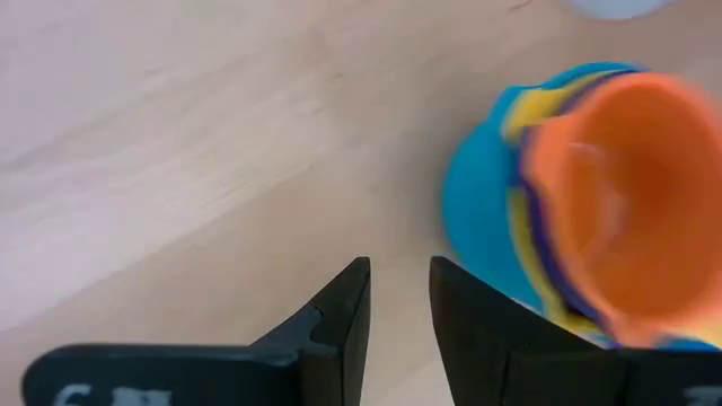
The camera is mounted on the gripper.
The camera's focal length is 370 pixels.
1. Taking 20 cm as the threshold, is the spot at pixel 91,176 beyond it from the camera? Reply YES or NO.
NO
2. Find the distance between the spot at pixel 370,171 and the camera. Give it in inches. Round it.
About 6 in from the camera.
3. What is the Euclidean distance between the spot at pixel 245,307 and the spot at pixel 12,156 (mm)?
Straight line: 88 mm.
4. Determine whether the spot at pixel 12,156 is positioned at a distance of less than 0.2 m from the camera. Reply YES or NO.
YES
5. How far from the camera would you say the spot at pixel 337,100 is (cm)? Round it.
14 cm.
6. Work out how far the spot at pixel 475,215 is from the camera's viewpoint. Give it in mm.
It's 122 mm away.
